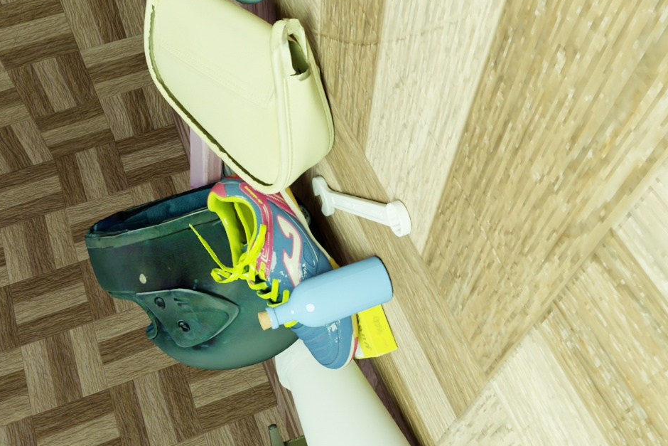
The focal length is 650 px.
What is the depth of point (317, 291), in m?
0.616
